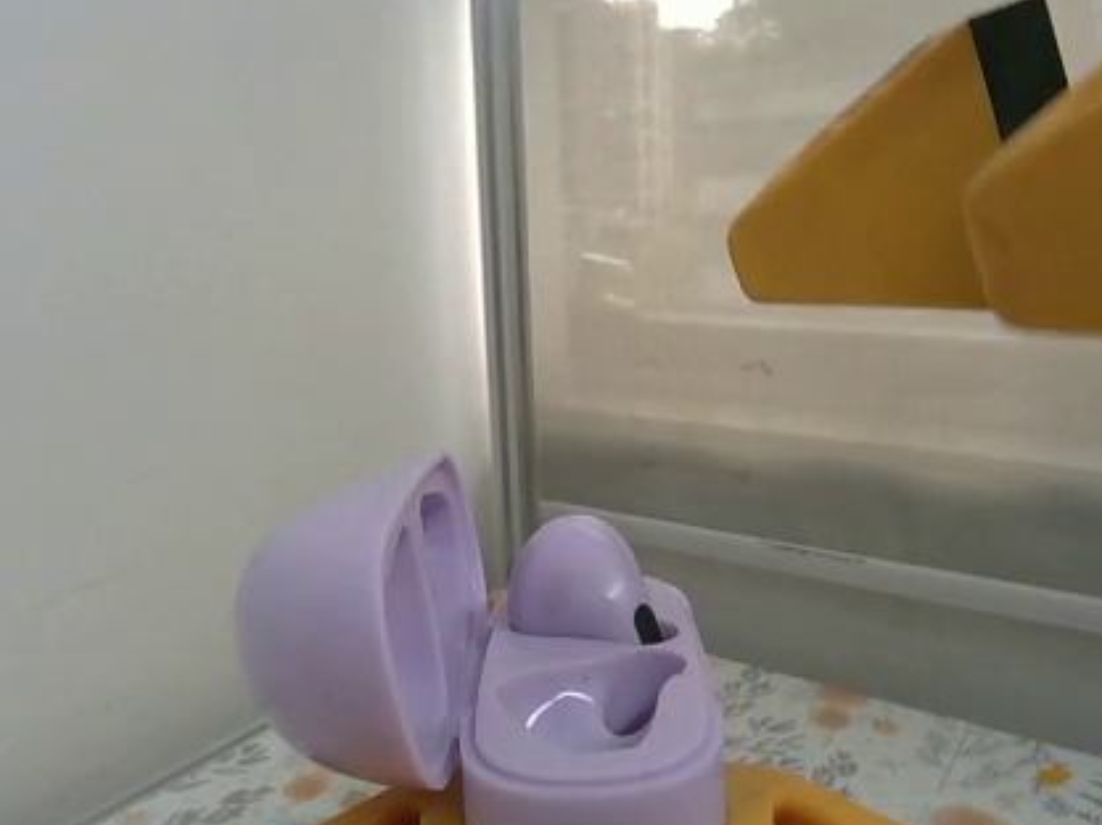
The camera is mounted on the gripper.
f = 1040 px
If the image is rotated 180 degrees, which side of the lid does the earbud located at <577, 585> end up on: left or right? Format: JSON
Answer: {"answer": "left"}
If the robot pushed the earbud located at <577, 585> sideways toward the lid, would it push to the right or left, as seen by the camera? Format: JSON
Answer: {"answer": "left"}
